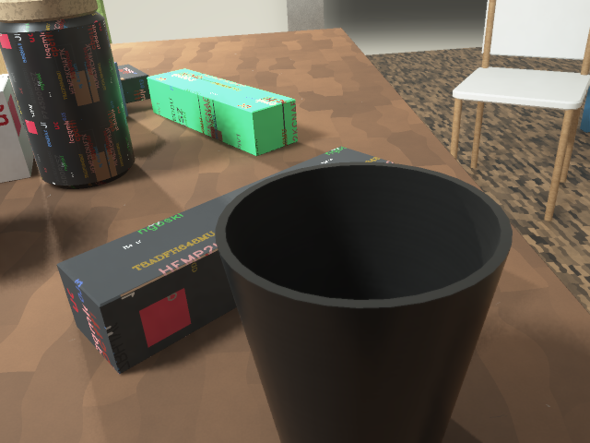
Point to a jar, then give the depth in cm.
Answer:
[66,90], 36.7 cm

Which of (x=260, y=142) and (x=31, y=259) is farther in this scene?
(x=260, y=142)

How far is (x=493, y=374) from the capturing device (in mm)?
220

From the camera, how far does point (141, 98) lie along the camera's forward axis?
61.7 cm

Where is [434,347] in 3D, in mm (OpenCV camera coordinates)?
(35, 32, 133)

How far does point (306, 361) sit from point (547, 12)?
2.313 metres

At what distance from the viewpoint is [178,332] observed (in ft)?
0.807

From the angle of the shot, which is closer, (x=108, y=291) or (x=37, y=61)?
(x=108, y=291)

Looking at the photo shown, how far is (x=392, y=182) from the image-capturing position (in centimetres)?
19.1

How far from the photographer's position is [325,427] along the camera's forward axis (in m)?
0.153

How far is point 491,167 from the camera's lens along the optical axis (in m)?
2.472

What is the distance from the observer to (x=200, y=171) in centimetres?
42.5

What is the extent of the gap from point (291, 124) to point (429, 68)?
4.011 meters

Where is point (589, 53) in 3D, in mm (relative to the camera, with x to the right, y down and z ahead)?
(1129, -641, 2035)

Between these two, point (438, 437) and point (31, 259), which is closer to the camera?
point (438, 437)

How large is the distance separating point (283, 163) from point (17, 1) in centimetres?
21.3

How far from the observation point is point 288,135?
18.09 inches

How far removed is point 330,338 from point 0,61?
2.734 meters

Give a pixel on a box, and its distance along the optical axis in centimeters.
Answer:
[225,110], 45.6 centimeters
